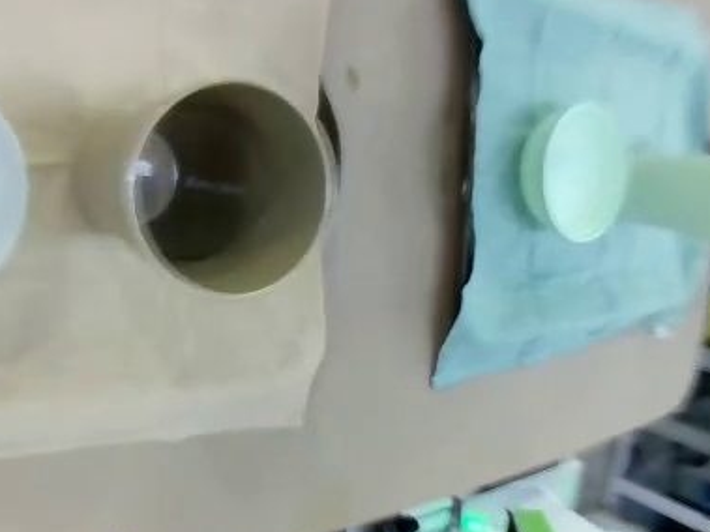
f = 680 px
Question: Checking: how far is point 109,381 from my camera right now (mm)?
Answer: Estimated at 401 millimeters.

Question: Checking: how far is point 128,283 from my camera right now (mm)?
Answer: Estimated at 397 millimeters.

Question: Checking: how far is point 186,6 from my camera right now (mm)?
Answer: Estimated at 385 millimeters.

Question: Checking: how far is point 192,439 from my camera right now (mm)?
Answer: Estimated at 465 millimeters.

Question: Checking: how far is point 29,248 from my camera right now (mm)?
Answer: Estimated at 355 millimeters.

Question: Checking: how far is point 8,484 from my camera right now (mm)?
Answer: Estimated at 381 millimeters.

